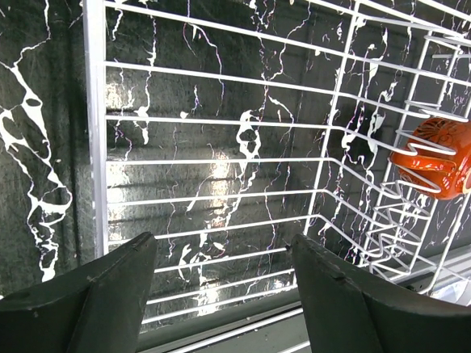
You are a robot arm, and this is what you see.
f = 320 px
Which direction and how far sideways to align the fingertips with the orange-lined mug near <456, 173>? Right by 21.2cm
How far does the arm still need to advance before the fingertips are even with the orange-lined mug near <456, 173>? 12.1cm
